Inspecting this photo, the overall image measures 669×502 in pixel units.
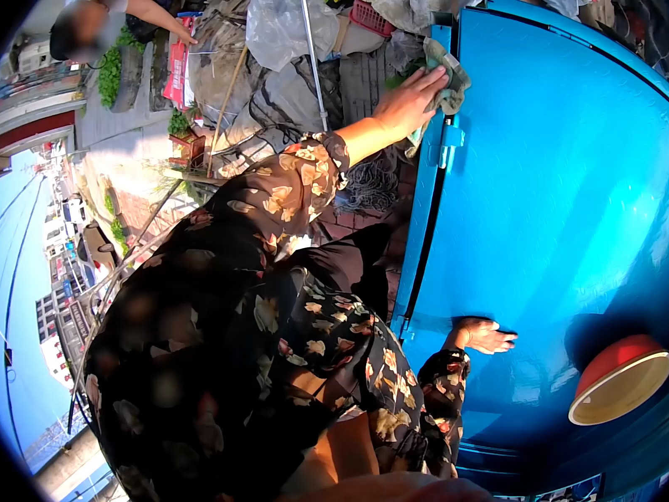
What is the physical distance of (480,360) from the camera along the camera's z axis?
23.43 inches

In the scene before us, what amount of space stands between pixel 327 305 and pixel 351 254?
0.418 m

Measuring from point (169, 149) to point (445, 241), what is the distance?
6.460 feet

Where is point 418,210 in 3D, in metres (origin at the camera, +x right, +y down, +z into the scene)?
(0.169, -0.081, 0.497)

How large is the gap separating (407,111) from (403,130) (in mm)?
33

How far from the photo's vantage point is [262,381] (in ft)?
0.440

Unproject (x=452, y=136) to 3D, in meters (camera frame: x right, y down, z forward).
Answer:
(0.200, -0.196, 0.377)

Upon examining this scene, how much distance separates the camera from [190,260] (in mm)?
166

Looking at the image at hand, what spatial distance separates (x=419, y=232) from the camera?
0.519 m

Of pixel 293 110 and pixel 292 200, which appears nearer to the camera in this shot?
pixel 292 200

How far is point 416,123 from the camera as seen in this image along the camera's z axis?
1.197 feet

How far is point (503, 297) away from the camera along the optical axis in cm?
47.1

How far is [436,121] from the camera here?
388 mm

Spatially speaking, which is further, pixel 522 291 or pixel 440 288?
pixel 440 288

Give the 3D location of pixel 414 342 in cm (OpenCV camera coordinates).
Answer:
(22.8, 26.6, 68.6)

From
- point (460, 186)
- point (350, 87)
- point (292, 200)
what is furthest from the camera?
point (350, 87)

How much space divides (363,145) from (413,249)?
0.277 metres

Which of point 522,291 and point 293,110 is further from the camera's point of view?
point 293,110

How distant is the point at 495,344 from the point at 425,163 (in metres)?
0.467

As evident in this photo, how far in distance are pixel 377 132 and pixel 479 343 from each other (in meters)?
0.542

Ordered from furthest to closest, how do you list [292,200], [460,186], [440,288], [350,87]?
[350,87] → [440,288] → [460,186] → [292,200]

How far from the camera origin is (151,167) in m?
1.577

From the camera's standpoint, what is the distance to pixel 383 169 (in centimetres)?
107.8
